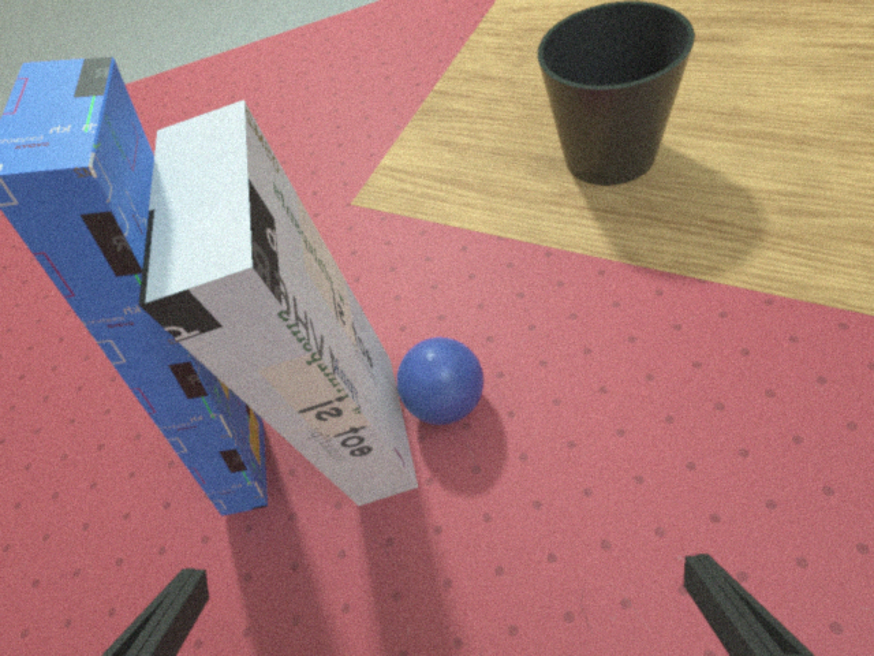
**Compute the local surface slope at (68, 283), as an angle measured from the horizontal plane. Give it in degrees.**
90

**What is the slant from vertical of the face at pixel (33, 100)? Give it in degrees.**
75

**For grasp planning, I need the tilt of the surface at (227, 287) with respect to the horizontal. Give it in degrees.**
90

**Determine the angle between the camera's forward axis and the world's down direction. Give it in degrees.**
36

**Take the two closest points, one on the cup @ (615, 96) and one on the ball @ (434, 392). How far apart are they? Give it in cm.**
14

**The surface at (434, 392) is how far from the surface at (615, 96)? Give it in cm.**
18

